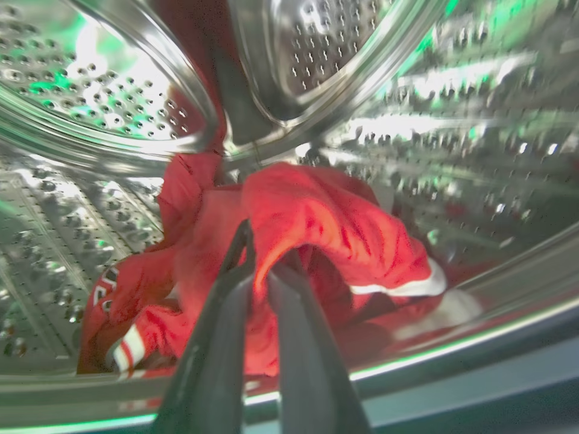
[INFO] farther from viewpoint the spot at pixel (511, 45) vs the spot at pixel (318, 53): The spot at pixel (318, 53).
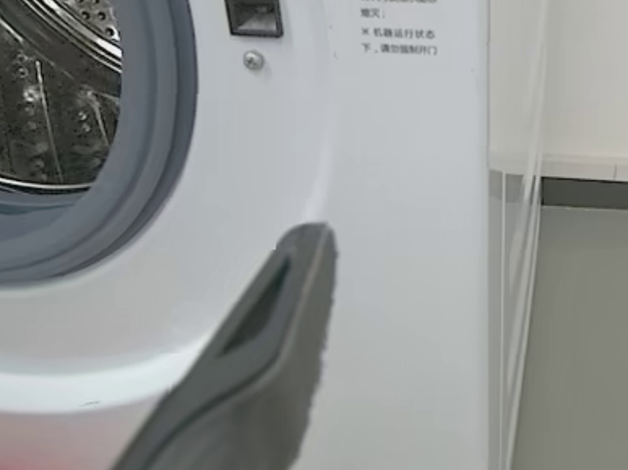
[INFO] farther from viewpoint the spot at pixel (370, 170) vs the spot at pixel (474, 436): The spot at pixel (474, 436).
